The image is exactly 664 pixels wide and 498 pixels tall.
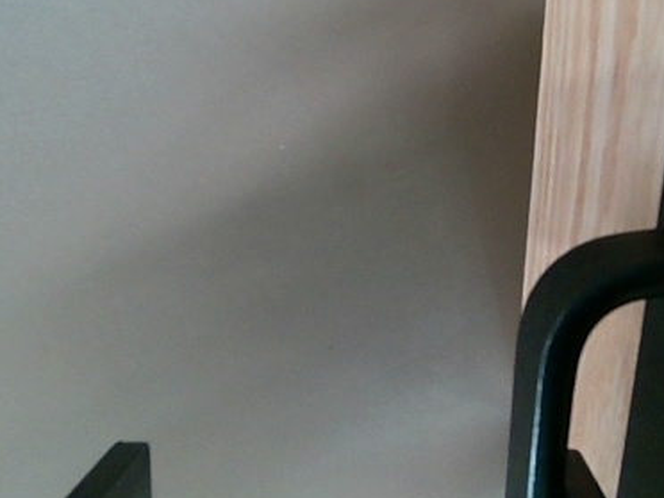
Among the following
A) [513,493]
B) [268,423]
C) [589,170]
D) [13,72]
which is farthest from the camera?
[268,423]

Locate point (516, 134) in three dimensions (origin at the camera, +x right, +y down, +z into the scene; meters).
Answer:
(0.100, -0.062, 0.364)

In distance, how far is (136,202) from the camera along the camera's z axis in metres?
0.358

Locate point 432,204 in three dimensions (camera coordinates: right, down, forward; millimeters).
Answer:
(56, -25, 377)

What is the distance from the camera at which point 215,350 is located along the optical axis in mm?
403

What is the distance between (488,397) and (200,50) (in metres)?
0.275

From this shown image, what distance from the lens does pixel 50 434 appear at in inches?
16.36

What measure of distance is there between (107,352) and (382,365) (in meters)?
0.156

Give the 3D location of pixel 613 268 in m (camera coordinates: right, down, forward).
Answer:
(0.054, 0.004, 0.129)

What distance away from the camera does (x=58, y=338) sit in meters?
0.388

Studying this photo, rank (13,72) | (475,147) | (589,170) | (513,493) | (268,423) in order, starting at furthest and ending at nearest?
1. (268,423)
2. (475,147)
3. (13,72)
4. (589,170)
5. (513,493)

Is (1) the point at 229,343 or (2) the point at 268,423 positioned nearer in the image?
(1) the point at 229,343

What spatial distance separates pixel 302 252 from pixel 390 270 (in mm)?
51

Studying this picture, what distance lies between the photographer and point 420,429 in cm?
44.9

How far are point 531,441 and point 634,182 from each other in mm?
66

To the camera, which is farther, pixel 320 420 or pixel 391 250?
pixel 320 420

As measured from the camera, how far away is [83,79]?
329mm

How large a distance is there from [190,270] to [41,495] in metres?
0.174

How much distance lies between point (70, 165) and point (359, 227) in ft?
0.488

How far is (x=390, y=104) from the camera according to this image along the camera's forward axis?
34.9cm

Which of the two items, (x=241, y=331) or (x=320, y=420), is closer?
(x=241, y=331)

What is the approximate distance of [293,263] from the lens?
1.261 feet

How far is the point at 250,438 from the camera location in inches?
17.15
